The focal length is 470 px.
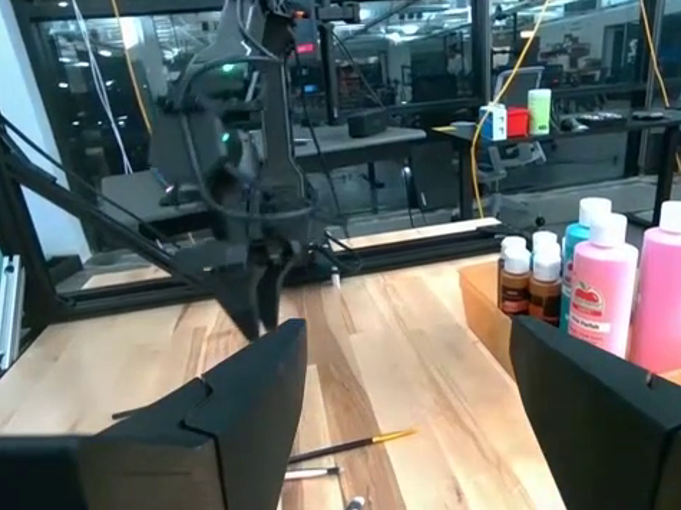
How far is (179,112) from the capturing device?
38.0 cm

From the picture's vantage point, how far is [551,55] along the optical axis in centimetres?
353.2

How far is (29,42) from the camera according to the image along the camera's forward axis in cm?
326.6

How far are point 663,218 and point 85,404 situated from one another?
1.934 ft

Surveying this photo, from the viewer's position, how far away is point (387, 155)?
115.9 centimetres

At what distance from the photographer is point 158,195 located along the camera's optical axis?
1.131 metres

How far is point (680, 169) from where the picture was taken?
11.905 ft

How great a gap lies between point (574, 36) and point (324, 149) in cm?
339.0

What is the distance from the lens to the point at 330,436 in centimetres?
40.7

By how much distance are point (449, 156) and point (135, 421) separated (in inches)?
143.89

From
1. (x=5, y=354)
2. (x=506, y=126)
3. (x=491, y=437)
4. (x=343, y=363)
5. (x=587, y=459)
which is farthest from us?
(x=506, y=126)

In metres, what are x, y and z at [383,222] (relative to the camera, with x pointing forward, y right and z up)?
(3.666, 0.348, 0.256)

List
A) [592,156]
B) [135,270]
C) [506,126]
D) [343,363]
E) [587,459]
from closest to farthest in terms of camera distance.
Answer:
[587,459], [343,363], [135,270], [506,126], [592,156]

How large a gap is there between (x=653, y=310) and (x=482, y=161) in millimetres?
2760

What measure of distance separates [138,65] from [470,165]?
8.276 feet

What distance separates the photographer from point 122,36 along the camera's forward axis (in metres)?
3.351

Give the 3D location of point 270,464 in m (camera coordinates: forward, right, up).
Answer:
(0.079, -0.012, -0.036)

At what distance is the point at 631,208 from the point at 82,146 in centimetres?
412.0

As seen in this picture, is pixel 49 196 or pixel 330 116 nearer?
pixel 49 196

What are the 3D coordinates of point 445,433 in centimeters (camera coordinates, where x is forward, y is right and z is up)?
(39.3, 9.0, -15.3)

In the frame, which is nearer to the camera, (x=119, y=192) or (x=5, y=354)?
(x=5, y=354)

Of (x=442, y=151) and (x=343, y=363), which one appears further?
(x=442, y=151)

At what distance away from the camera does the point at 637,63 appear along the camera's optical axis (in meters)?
3.589
